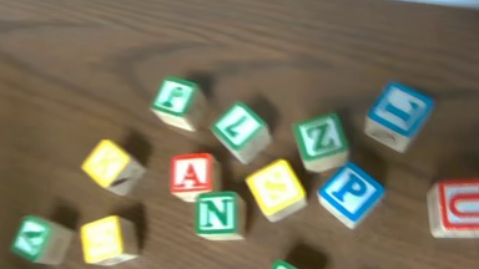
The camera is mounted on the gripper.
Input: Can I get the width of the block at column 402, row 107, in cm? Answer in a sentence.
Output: The span of the block at column 402, row 107 from edge to edge is 3.2cm.
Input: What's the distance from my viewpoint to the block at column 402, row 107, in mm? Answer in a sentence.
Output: Measured from the camera, the block at column 402, row 107 is 261mm away.
